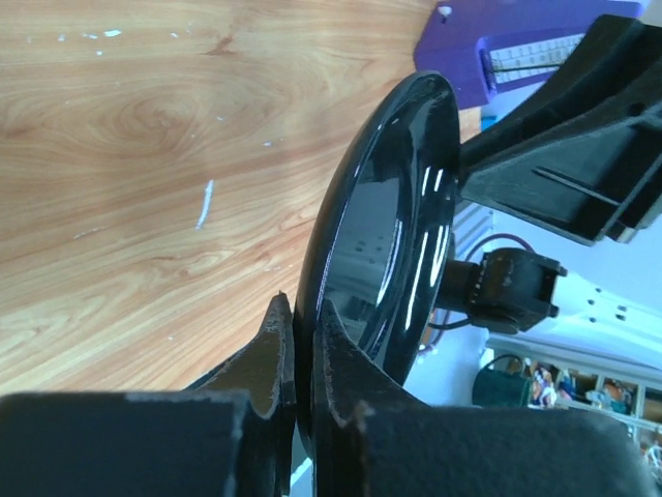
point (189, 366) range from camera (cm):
29
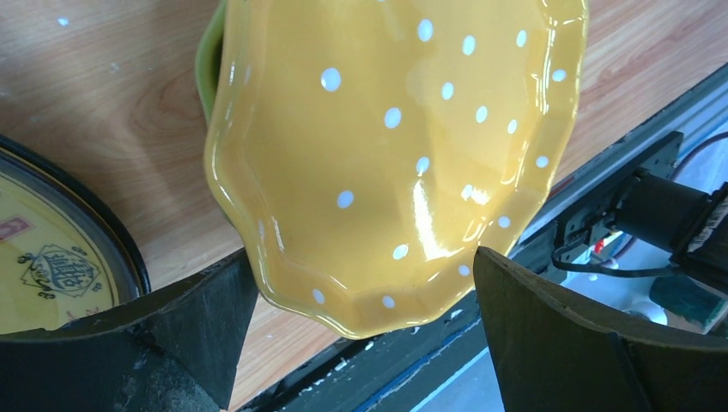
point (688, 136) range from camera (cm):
43
